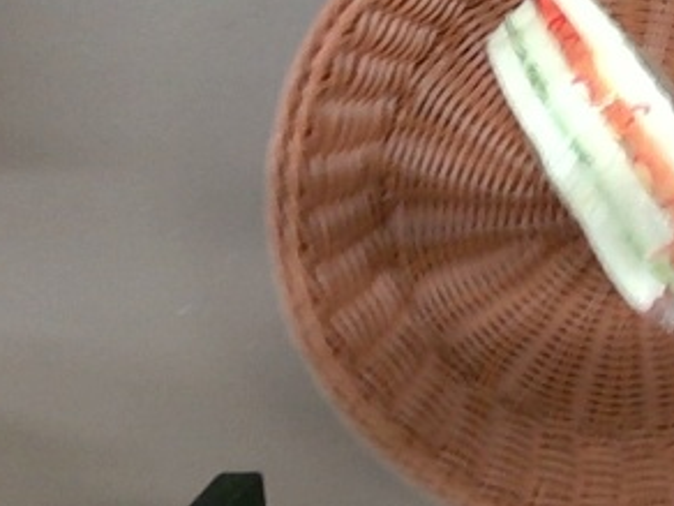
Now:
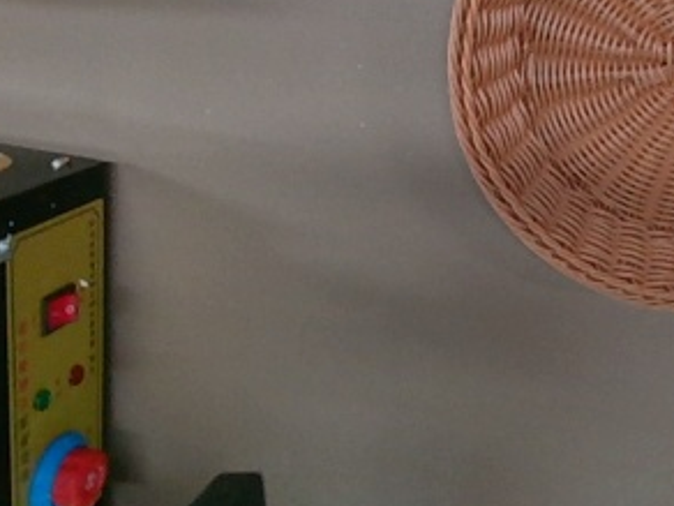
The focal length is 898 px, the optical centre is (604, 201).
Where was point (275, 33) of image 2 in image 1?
[57, 195]
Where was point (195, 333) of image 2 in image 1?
out of view
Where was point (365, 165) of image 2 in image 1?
[193, 363]
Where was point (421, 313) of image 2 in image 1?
out of view
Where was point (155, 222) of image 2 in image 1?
out of view
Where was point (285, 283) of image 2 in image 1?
out of view
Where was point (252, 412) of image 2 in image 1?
out of view
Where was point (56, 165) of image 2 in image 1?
out of view
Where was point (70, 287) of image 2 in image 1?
out of view
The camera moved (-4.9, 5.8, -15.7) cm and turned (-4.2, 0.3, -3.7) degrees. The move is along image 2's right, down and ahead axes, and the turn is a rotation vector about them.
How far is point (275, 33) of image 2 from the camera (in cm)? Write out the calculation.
Match in image 1: (57, 195)
Lens distortion: small
Corrected for the turn = (57, 195) rotated by (4.2, -0.3, 3.7) degrees = (52, 93)
Parallax in x = 52 - 275 = -223 px
Pixels from centre = 52 - 604 = -552 px
Depth = (focal length × move right - pixels from centre × move ahead) / parallax = (898 × (-4.9) - (-552) × (-15.7)) / (-223) = (-4400.2 - 8666.4) / (-223) = -13066.6 / (-223) = 58.6 cm
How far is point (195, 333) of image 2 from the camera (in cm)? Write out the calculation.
Match in image 1: out of view, so can't triangulate
Estimated depth ≈ 63.6 cm
